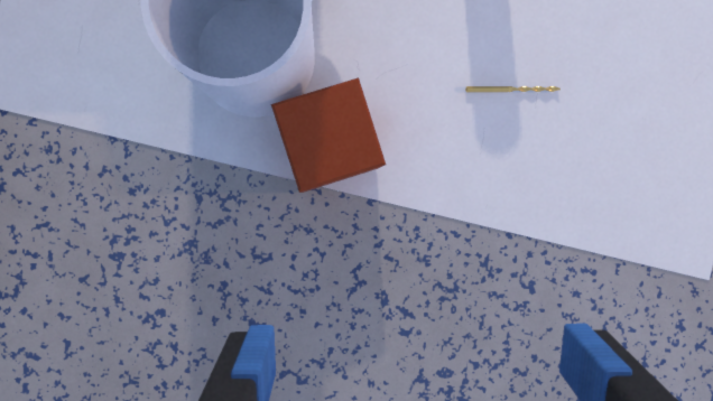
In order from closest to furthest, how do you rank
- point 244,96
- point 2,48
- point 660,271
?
1. point 244,96
2. point 2,48
3. point 660,271

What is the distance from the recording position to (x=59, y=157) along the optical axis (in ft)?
0.882

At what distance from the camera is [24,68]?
0.266m

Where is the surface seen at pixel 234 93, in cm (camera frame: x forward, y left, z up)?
(21.0, 5.1, 4.5)

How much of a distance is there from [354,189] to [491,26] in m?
0.120

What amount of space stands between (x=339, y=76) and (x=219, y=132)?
73mm

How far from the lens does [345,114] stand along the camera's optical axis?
0.768 feet

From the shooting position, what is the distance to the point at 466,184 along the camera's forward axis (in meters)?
0.282

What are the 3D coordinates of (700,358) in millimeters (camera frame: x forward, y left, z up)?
(294, -201, -93)

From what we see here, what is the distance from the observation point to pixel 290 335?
0.278 meters

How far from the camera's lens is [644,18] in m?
0.288

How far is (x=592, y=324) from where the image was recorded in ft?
0.948

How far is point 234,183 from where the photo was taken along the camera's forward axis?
0.275 metres

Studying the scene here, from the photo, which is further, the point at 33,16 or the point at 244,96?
the point at 33,16

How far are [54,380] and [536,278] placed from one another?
0.272 m

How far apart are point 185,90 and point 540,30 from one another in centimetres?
20.1

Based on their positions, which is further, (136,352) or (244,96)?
(136,352)
